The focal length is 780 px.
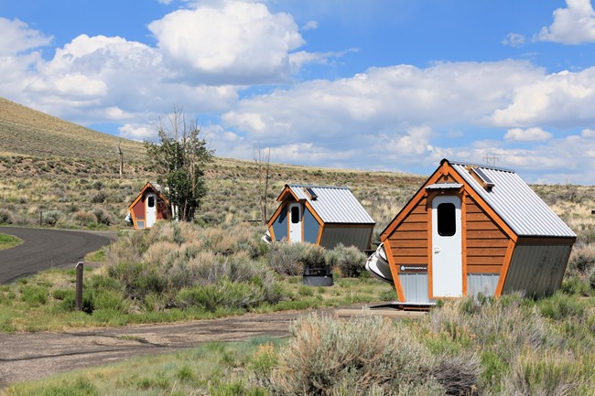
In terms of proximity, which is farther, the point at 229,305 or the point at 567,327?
the point at 229,305

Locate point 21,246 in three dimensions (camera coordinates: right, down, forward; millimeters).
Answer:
(-11341, 1994, 32188)

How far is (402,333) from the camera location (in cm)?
830

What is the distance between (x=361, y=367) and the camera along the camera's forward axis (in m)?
7.75

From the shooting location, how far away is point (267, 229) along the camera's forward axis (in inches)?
1363

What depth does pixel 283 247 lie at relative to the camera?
27.7 meters

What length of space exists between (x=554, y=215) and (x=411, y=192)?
181 feet

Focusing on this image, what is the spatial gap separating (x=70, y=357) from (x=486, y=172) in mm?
10852

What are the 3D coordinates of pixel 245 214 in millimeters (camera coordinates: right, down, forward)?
(-3751, 1195, 56812)

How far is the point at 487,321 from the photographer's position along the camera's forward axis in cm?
1087

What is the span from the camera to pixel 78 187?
7256 cm

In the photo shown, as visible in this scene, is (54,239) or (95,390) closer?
(95,390)

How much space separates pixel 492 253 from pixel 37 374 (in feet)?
32.8

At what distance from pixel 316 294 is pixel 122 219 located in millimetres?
36762

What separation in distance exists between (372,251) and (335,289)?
5.23 m

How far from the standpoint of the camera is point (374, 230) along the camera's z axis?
1476 inches

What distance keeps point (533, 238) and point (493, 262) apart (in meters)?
1.03

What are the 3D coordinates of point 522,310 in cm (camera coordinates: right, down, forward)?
(342, 171, 1191)

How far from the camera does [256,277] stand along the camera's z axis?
20.5 metres

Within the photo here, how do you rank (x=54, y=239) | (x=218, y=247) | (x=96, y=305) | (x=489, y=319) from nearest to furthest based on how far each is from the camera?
(x=489, y=319), (x=96, y=305), (x=218, y=247), (x=54, y=239)

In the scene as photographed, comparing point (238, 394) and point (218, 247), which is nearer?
point (238, 394)

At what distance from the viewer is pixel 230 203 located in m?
64.8

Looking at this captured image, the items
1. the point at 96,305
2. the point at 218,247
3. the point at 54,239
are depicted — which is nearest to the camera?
the point at 96,305
